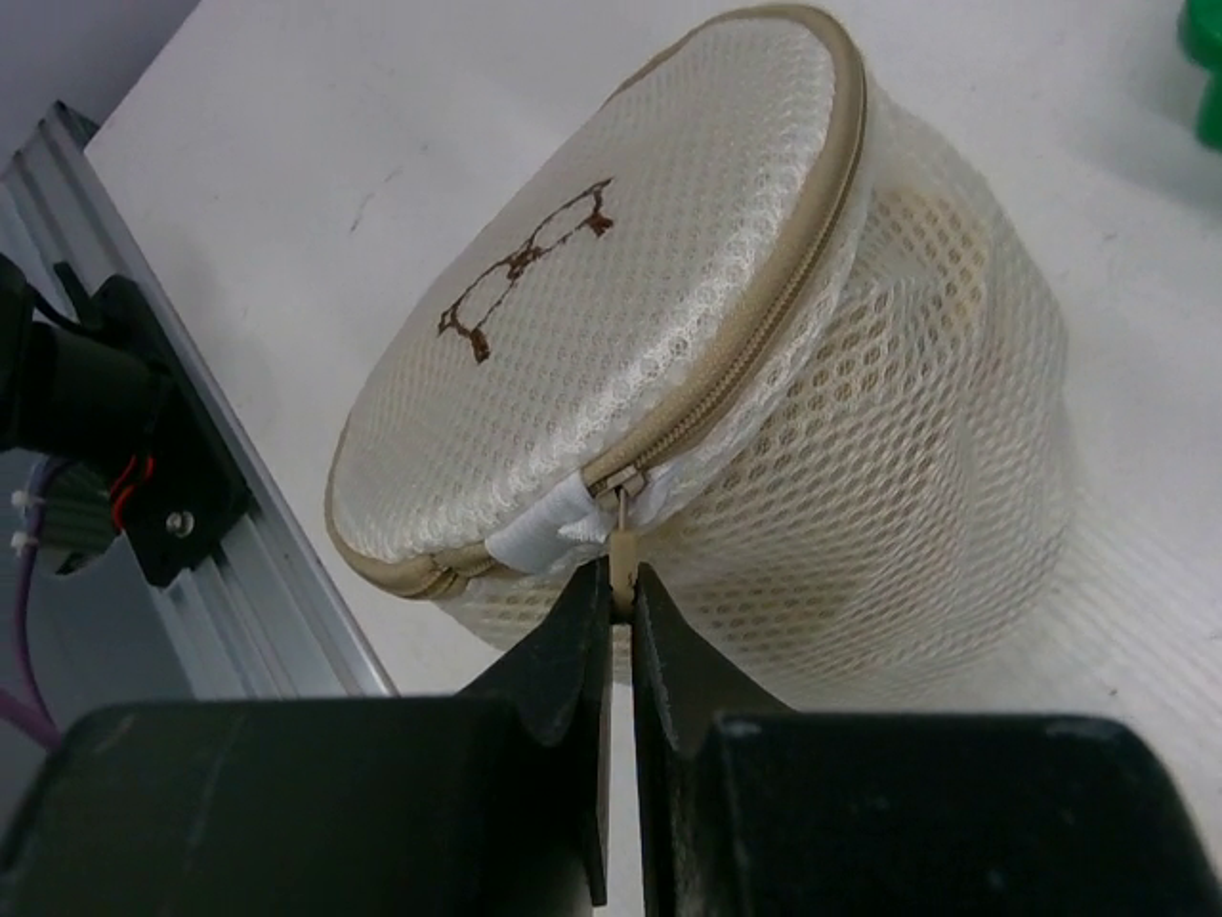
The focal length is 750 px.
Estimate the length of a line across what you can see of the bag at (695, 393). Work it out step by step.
Physical size ≈ 18.6 cm
Edge pixels: (504, 207), (969, 659)
Size in the image = √((969 − 504)² + (659 − 207)²) = 648 px
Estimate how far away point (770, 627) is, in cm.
16.2
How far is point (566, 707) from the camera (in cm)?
7.8
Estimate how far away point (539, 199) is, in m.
0.19
